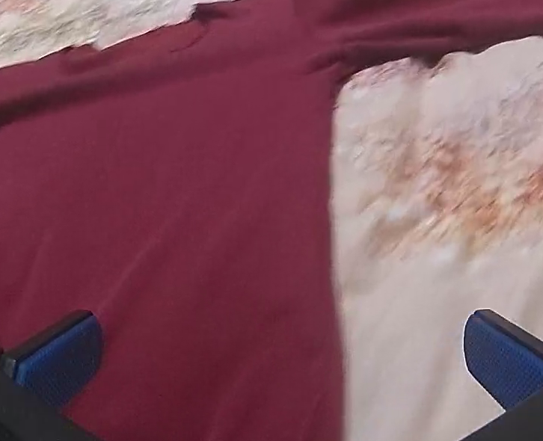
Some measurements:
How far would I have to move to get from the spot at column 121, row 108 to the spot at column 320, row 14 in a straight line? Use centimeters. 19.9
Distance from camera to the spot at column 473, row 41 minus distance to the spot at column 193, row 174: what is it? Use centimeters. 6.7
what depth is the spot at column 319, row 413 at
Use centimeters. 21.1
